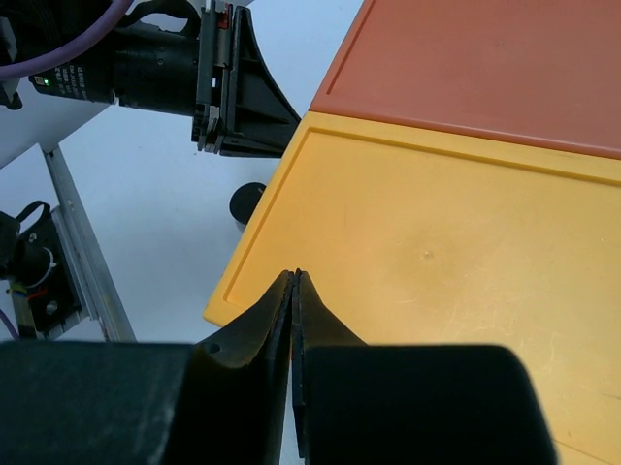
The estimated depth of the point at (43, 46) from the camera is 23.2cm.
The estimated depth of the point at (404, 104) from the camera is 25.9cm.
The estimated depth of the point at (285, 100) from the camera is 29.9cm.
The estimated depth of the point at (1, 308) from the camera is 59.3cm.
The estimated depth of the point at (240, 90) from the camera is 27.8cm.
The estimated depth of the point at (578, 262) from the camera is 18.9cm.
